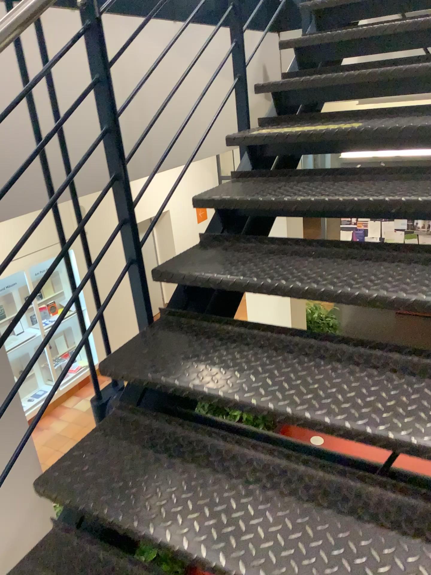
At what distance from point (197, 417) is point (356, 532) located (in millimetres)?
561

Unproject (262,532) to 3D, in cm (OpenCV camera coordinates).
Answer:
(10, 52, 98)

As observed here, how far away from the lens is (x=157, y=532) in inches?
39.7

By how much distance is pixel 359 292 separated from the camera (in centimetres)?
122

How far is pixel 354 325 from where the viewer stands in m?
1.30

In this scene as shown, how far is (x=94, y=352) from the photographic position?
151 cm

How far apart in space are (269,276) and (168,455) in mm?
556

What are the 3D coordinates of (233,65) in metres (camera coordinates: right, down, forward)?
(0.08, -0.95, 2.09)

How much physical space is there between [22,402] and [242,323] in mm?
1118

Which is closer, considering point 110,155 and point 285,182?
point 110,155

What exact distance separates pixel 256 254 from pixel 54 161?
1272 mm

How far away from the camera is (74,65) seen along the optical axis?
2.53 m

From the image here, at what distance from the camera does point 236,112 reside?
2.13 metres

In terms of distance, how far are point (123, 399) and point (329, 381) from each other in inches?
25.4

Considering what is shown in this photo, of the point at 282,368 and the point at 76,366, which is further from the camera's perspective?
the point at 76,366

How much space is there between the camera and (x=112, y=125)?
1393mm

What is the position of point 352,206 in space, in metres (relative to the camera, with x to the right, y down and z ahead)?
(0.42, -0.23, 1.45)

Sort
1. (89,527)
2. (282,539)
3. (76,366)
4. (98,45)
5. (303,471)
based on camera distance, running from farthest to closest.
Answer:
(76,366), (98,45), (89,527), (303,471), (282,539)

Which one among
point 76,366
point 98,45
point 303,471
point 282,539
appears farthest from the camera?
point 76,366

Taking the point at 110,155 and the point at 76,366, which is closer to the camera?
the point at 110,155

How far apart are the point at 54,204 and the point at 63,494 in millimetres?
730

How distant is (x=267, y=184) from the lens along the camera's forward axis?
1.68 meters

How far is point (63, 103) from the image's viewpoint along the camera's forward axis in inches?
92.8
